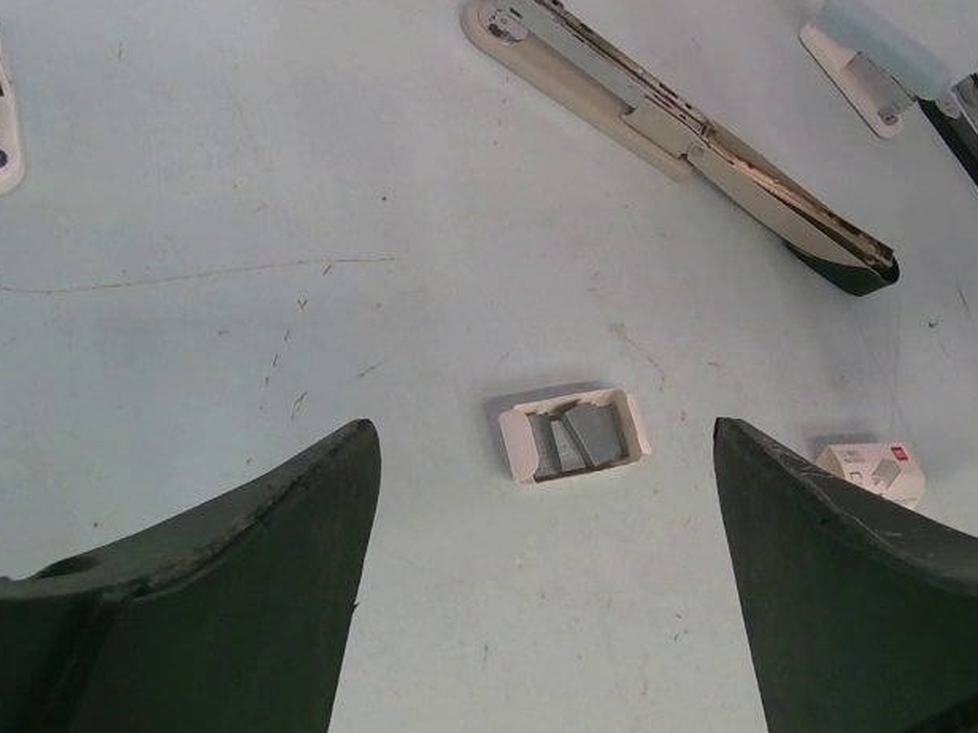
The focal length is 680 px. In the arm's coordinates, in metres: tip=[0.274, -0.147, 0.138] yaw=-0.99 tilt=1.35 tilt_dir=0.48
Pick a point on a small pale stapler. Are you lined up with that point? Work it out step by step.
Small pale stapler: pixel (523, 27)
Spot straight below the gripper: (411, 541)
Error right in the image ≈ 0.033 m
Error up in the image ≈ 0.269 m
Image right, in the arm's axes = (cos(yaw), sin(yaw)) = (cos(-0.99), sin(-0.99)) = (0.549, -0.836)
Image up, in the arm's axes = (-sin(yaw), cos(yaw)) = (0.836, 0.549)
Move = error right × image right + error up × image up = 0.033 × (0.549, -0.836) + 0.269 × (0.836, 0.549) = (0.243, 0.120) m
New position = tip + move = (0.274, -0.147) + (0.243, 0.120) = (0.517, -0.027) m
Length of the move = √(0.243² + 0.120²) = 0.271 m
Lined up (within 0.02 m)? 0.271 ≥ 0.02, so no
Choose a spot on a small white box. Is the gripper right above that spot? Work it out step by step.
Small white box: pixel (874, 464)
Spot straight below the gripper: (411, 541)
Error right in the image ≈ 0.227 m
Error up in the image ≈ 0.049 m
Image right, in the arm's axes = (cos(yaw), sin(yaw)) = (cos(-0.99), sin(-0.99)) = (0.549, -0.836)
Image up, in the arm's axes = (-sin(yaw), cos(yaw)) = (0.836, 0.549)
Move = error right × image right + error up × image up = 0.227 × (0.549, -0.836) + 0.049 × (0.836, 0.549) = (0.166, -0.163) m
New position = tip + move = (0.274, -0.147) + (0.166, -0.163) = (0.440, -0.310) m
Length of the move = √(0.166² + (-0.163)²) = 0.233 m
Lined up (within 0.02 m)? 0.233 ≥ 0.02, so no
